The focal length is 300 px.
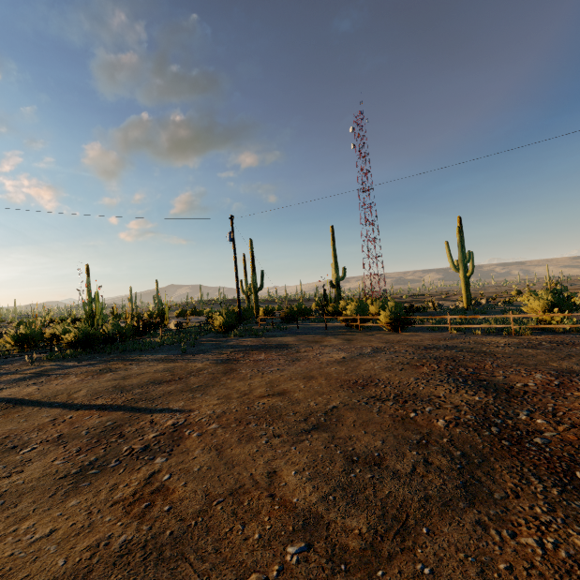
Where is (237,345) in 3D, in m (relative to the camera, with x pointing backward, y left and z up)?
(-14.94, 2.63, -2.82)

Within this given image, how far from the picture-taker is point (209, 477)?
11.1 feet

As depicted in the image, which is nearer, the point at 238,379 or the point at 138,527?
the point at 138,527

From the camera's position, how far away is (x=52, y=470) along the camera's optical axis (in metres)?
3.81

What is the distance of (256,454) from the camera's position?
3.76 meters

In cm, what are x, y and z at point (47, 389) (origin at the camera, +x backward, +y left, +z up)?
(-834, 684, -283)

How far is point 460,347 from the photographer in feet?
33.6

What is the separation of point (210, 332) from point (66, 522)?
62.5 ft

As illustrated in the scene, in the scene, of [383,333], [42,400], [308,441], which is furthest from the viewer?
[383,333]

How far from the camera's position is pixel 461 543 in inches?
88.2

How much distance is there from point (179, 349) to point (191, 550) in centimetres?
1328

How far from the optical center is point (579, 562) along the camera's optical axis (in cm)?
200

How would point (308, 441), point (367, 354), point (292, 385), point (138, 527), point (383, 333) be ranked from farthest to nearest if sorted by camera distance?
point (383, 333)
point (367, 354)
point (292, 385)
point (308, 441)
point (138, 527)

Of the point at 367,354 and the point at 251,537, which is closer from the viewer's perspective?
the point at 251,537

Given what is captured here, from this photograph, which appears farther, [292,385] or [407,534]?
[292,385]

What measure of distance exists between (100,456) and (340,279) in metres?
28.1

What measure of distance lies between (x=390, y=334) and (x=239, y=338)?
8435 millimetres

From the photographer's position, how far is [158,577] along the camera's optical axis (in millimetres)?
2155

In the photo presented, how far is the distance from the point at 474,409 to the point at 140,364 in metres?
10.8

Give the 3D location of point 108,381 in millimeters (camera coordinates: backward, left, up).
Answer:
(-8665, 5307, -2711)

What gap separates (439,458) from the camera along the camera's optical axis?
336cm

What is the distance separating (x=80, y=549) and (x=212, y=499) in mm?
1100

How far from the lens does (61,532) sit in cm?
267
